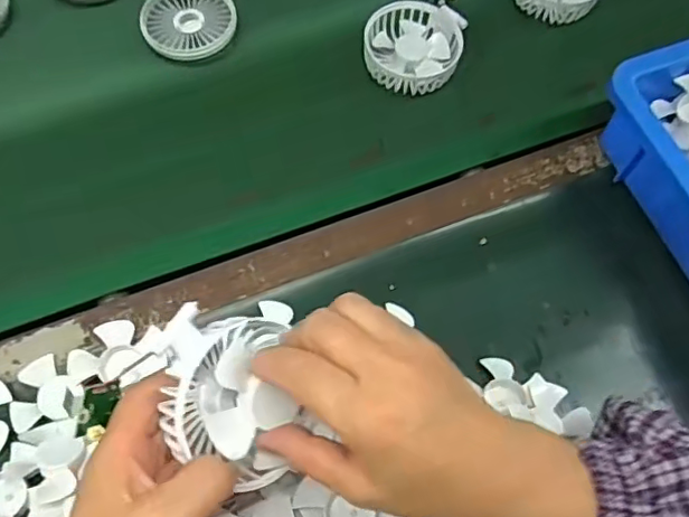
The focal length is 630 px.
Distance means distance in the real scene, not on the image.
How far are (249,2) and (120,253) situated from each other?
0.278m

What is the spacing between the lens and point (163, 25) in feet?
2.049

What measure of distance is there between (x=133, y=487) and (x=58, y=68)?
0.466m

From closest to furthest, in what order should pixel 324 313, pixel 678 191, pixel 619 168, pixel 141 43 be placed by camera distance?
pixel 324 313 < pixel 678 191 < pixel 619 168 < pixel 141 43

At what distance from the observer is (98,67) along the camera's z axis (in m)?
0.604

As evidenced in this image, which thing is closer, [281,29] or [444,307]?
[444,307]

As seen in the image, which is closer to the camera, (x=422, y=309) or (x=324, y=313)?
(x=324, y=313)

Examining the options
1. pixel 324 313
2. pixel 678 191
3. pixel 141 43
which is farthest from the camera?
pixel 141 43

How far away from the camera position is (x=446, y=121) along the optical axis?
0.597 m

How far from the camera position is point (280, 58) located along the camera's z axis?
0.616 m

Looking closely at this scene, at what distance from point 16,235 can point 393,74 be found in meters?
0.367

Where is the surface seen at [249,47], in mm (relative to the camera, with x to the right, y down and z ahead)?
(-91, -199, 620)

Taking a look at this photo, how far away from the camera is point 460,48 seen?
0.603 meters

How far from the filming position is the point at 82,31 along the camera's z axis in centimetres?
62.1

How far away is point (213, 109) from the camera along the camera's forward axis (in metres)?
0.612

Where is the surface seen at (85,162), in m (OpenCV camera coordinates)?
(-0.236, -0.085, 0.580)

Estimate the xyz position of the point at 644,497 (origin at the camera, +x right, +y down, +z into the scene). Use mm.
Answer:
(142, 113, 288)

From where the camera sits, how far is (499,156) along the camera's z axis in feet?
1.925

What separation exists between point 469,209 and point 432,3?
236mm

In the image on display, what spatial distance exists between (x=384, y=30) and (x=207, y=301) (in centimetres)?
31.3

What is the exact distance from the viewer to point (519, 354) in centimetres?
48.7

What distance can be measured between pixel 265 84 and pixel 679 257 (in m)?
0.399

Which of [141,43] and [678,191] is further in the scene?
[141,43]
